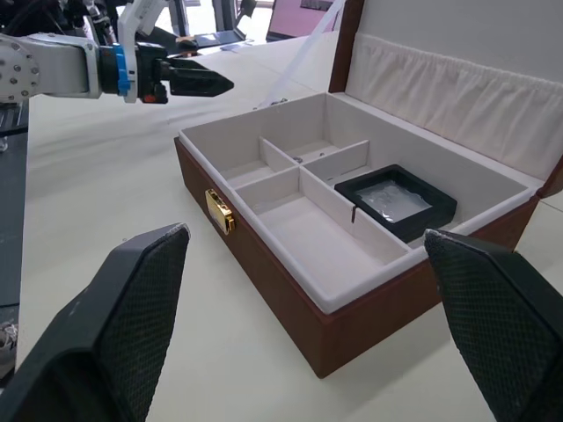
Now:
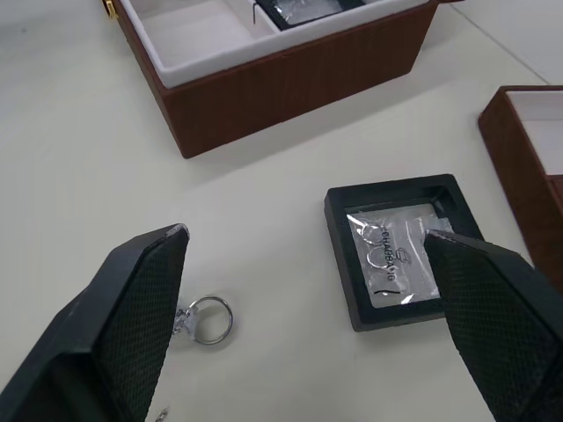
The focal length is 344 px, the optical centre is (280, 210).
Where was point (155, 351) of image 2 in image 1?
on the gripper
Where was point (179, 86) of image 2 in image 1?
[337, 311]
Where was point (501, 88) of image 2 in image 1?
out of view
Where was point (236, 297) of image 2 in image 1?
out of view
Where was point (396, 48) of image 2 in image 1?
[504, 241]
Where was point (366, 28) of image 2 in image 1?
[488, 231]
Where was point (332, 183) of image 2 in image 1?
hidden
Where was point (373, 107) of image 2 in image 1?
hidden
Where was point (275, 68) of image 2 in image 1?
[417, 279]
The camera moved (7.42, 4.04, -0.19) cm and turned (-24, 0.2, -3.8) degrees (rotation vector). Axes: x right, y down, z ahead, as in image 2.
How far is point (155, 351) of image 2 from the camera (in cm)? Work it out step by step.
Match in image 1: it moves with the camera, so can't triangulate
Estimated depth ≈ 7.6 cm
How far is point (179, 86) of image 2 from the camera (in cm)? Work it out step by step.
Match in image 1: (337, 311)
Lens distortion: small
Without the rotation = (337, 311) rotated by (24, -0.2, 3.8) degrees = (332, 167)
Shift in x = 332 - 179 = 153 px
Pixels from centre = 332 - 280 = 52 px
Depth = (focal length * move right - pixels from centre * move ahead) / shift = (344 * 7.42 - 52 * (-0.19)) / 153 = (2552.48 - (-9.88)) / 153 = 2562.36 / 153 = 16.7 cm
